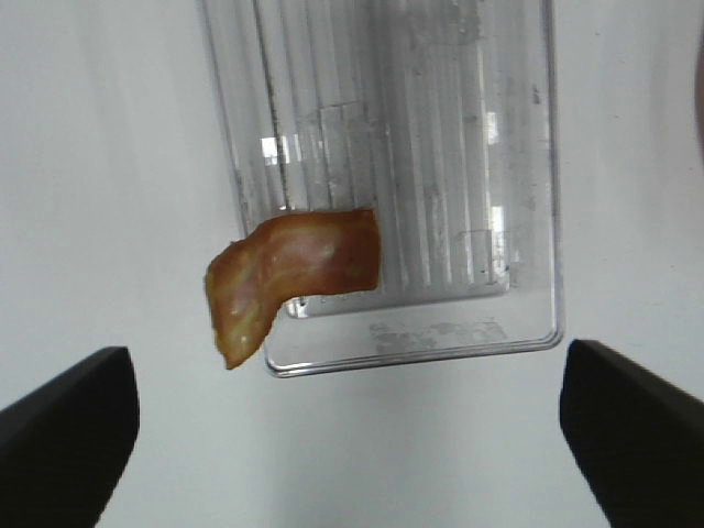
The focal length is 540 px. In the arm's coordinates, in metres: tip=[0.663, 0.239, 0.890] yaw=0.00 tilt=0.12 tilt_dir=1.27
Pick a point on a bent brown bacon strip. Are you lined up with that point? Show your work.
Bent brown bacon strip: pixel (306, 253)
Spot straight below the gripper: (333, 226)
Gap right in the picture ≈ -0.014 m
Gap up in the picture ≈ -0.014 m
Picture right, in the arm's axes = (cos(yaw), sin(yaw)) = (cos(0.00), sin(0.00)) = (1.000, 0.000)
Picture up, in the arm's axes = (-sin(yaw), cos(yaw)) = (0.000, 1.000)
Move = gap right · picture right + gap up · picture up = -0.014 · (1.000, 0.000) + (-0.014) · (0.000, 1.000) = (-0.014, -0.014) m
Target = tip + move = (0.663, 0.239) + (-0.014, -0.014) = (0.649, 0.225) m
Length of the move = √((-0.014)² + (-0.014)²) = 0.01980 m
Lined up (within 0.02 m)? 0.01980 < 0.02, so yes
